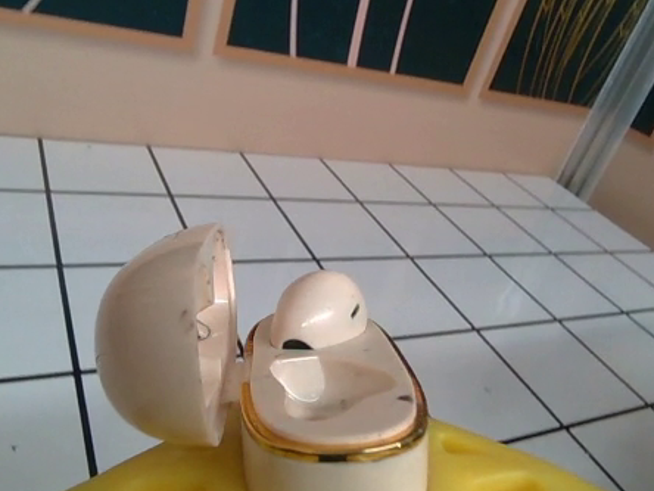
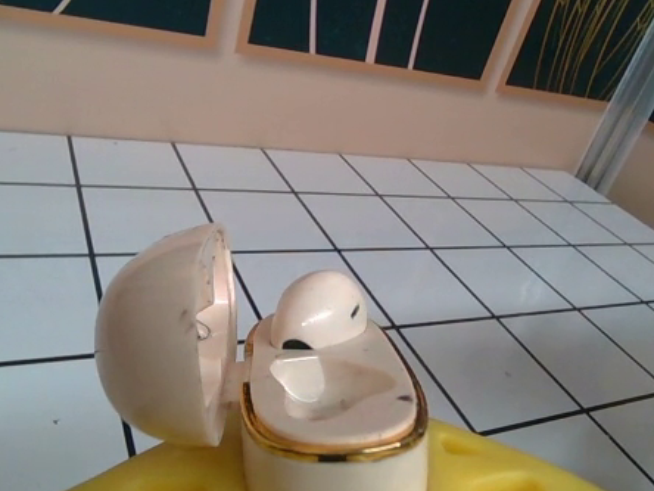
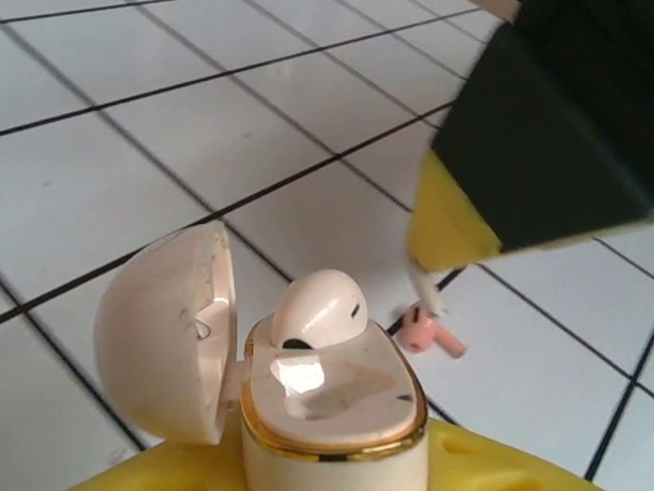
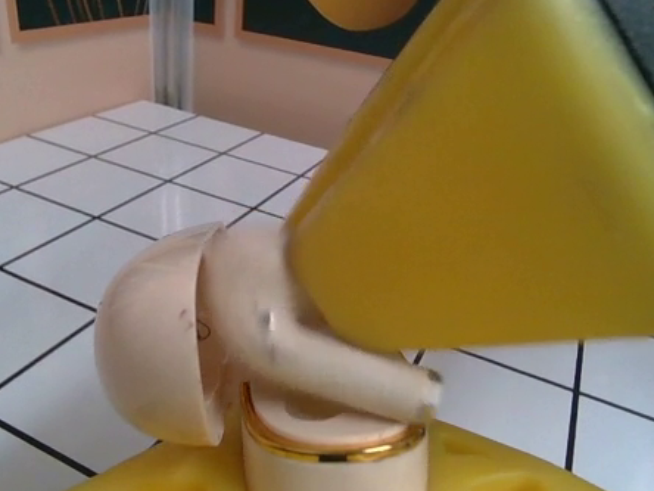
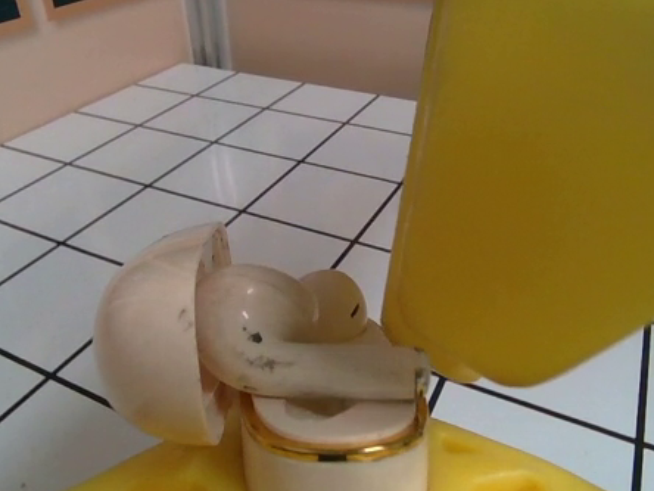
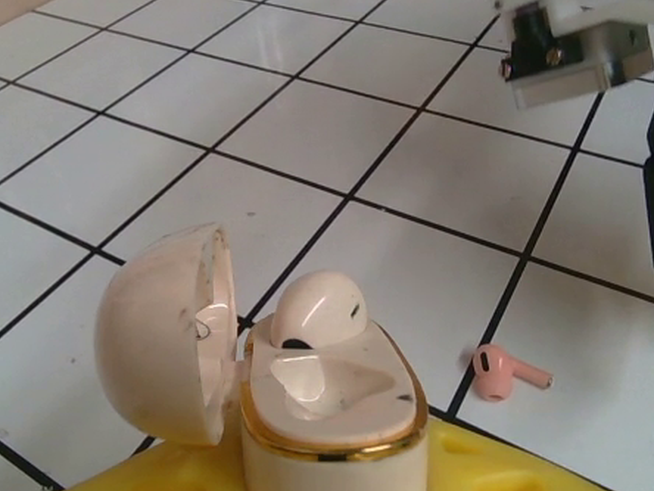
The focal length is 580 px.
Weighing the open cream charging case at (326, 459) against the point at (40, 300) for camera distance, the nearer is the open cream charging case at (326, 459).
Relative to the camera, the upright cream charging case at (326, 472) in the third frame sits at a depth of 0.06 m.
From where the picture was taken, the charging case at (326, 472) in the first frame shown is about 0.06 m away.
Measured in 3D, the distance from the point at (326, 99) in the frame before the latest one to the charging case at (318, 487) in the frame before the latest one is 0.65 m.
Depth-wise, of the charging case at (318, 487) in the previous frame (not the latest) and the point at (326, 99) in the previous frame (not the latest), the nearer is the charging case at (318, 487) in the previous frame (not the latest).
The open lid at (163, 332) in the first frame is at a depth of 0.06 m.
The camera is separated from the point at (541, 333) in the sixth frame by 0.26 m.
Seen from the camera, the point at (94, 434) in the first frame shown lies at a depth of 0.29 m.
